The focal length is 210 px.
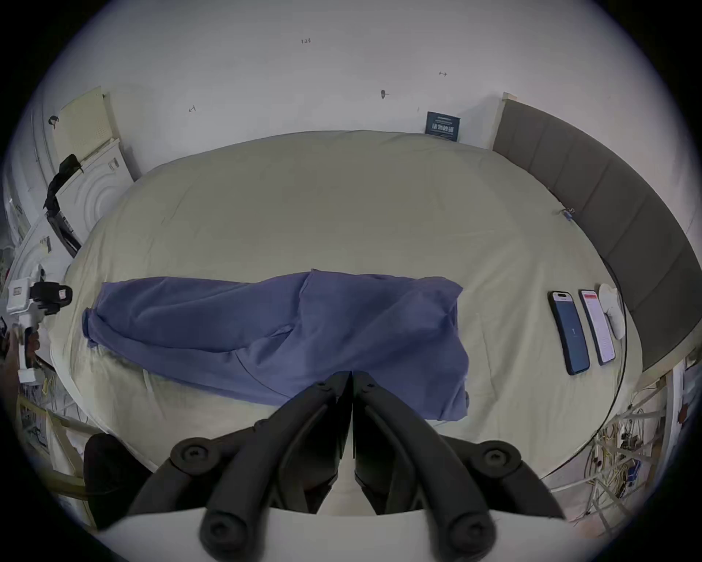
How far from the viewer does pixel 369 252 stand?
29.8 cm

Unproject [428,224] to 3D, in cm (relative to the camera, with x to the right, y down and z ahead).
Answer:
(13.5, -9.8, 33.7)

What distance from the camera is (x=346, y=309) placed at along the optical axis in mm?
200

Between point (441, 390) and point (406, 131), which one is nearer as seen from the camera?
point (441, 390)

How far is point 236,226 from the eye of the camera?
33.9cm

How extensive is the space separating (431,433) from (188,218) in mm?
541

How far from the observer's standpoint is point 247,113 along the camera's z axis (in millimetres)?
708

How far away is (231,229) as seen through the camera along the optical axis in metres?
0.334

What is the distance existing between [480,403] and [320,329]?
0.194 meters

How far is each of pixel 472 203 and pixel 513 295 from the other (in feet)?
0.769

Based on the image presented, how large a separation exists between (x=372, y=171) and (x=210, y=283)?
1.407 ft

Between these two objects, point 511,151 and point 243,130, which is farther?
point 243,130

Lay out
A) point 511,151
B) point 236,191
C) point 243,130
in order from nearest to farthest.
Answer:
point 236,191 < point 511,151 < point 243,130

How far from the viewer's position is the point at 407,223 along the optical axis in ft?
1.108

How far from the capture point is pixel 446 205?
0.375 m

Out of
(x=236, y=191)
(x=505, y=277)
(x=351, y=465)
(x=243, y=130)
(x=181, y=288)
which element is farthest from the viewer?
(x=243, y=130)

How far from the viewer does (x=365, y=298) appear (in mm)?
205

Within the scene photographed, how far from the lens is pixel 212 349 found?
0.186 m

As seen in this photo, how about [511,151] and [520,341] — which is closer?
[520,341]

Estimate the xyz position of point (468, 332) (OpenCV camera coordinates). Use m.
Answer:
(0.144, 0.062, 0.226)

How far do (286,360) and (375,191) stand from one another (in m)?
0.355

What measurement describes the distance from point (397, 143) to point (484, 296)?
0.646m

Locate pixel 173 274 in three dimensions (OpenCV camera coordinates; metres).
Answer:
(-0.306, -0.012, 0.273)
